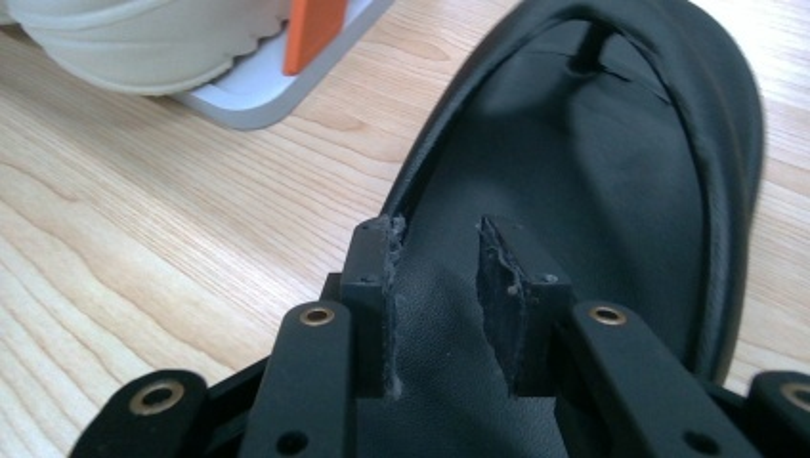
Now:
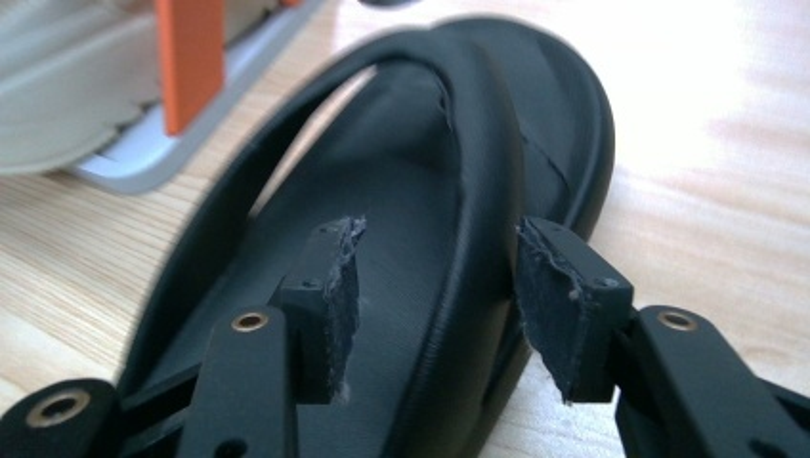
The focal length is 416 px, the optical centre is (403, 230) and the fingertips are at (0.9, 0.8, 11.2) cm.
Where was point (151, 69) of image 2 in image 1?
[275, 3]
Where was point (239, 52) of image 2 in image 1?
out of view
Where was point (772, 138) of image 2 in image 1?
out of view
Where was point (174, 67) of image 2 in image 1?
[307, 3]
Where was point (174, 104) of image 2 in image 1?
[299, 43]
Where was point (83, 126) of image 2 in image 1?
[206, 54]
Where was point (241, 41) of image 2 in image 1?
out of view
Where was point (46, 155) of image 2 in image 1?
[169, 79]
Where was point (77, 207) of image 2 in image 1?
[184, 135]
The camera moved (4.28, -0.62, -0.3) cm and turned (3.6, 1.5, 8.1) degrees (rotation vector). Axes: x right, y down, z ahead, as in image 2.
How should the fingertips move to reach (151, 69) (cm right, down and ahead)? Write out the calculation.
Same point in image 1: (275, 3)
Lens distortion: small
With the camera's turn undone = (275, 3) rotated by (-3.6, -1.5, -8.1) degrees = (239, 54)
Shift in x = 239 - 151 = 88 px
Pixels from centre = 239 - 403 = -164 px
Depth = (focal length * move right - pixels from centre * move ahead) / shift = (416 * 4.28 - (-164) * (-0.3)) / 88 = (1780.48 - 49.2) / 88 = 1731.28 / 88 = 19.7 cm
Right of the camera = (x - centre x) * depth / focal length = (151 - 403) * 19.7 / 416 = -11.9 cm
Down from the camera = (y - centre y) * depth / focal length = (69 - 230) * 19.7 / 416 = -7.6 cm
Offset = (right, down, depth) - fingertips = (-11.9, -7.6, 19.7) - (0.9, 0.8, 11.2) = (-12.8, -8.4, 8.5) cm
Between the fingers? no
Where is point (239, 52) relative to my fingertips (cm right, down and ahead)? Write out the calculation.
Same point in image 1: out of view, so can't triangulate
Estimated depth ~ 22.4 cm
Right of the camera = (x - centre x) * depth / focal length = (239 - 403) * 22.4 / 416 = -8.8 cm
Down from the camera = (y - centre y) * depth / focal length = (52 - 230) * 22.4 / 416 = -9.6 cm
Offset = (right, down, depth) - fingertips = (-8.8, -9.6, 22.4) - (0.9, 0.8, 11.2) = (-9.7, -10.4, 11.2) cm
Between the fingers? no
